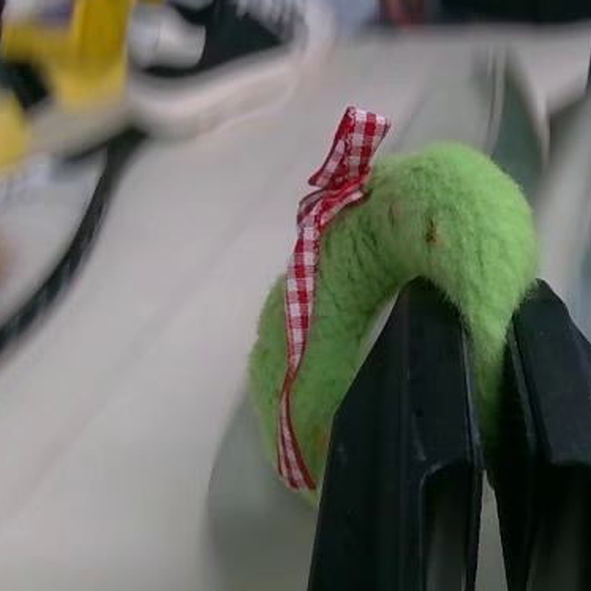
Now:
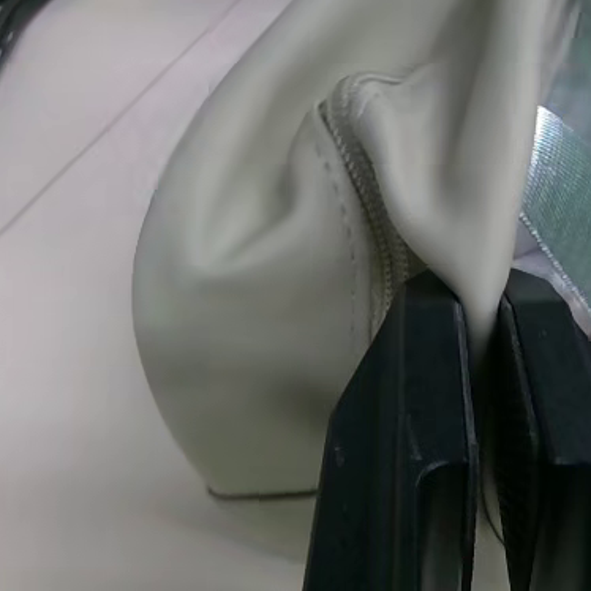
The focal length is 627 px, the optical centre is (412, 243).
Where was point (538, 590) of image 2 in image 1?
on the gripper
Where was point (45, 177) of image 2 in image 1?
[157, 324]
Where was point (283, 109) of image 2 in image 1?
hidden
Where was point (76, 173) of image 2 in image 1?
[184, 319]
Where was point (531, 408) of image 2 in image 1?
on the gripper
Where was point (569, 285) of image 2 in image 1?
out of view
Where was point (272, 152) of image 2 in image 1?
hidden
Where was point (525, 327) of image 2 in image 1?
on the gripper
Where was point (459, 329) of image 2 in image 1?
on the gripper
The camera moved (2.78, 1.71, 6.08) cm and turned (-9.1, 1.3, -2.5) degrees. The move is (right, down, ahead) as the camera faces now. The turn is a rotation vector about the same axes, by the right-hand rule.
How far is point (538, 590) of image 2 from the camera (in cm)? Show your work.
In image 1: it moves with the camera, so can't triangulate
Depth ≈ 6.7 cm
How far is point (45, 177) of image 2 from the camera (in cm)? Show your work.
In image 1: (157, 324)
Lens distortion: too large to triangulate
Depth ≈ 34.2 cm
